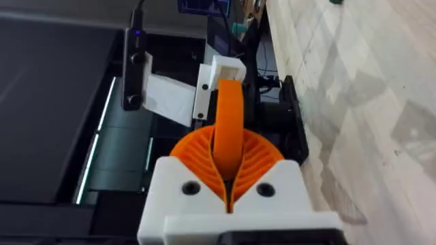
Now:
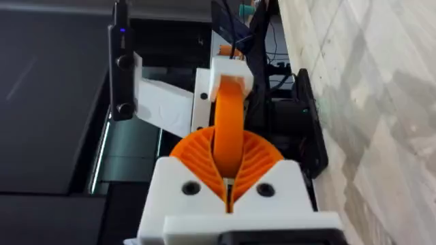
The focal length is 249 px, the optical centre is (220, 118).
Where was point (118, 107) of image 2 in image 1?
[129, 98]
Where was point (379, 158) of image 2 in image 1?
[346, 142]
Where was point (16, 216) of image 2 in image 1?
out of view
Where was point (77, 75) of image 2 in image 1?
[70, 85]
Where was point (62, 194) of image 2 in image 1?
[48, 203]
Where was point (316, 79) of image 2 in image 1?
[299, 83]
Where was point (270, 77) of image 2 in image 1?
[261, 88]
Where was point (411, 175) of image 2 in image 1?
[368, 150]
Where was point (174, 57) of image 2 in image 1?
[167, 70]
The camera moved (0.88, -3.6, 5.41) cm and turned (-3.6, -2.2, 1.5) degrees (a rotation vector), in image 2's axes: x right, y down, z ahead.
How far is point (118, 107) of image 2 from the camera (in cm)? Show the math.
Match in image 1: (129, 98)
Lens distortion: small
Corrected for the turn = (129, 98) rotated by (3.6, 2.2, -1.5) degrees = (138, 85)
Disparity in y = 85 - 107 = -22 px
Pixels from centre = 85 - 118 = -33 px
Depth = (focal length · move down - pixels from centre · move ahead) / disparity = (249 · (-3.6) - (-33) · 5.41) / (-22) = (-896.4 - (-178.53)) / (-22) = -717.87 / (-22) = 32.6 cm
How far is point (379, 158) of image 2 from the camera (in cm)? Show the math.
Match in image 1: (346, 142)
Lens distortion: small
Corrected for the turn = (346, 142) rotated by (3.6, 2.2, -1.5) degrees = (358, 123)
Disparity in y = 123 - 158 = -35 px
Pixels from centre = 123 - 118 = 5 px
Depth = (focal length · move down - pixels from centre · move ahead) / disparity = (249 · (-3.6) - 5 · 5.41) / (-35) = (-896.4 - 27.05) / (-35) = -923.45 / (-35) = 26.4 cm
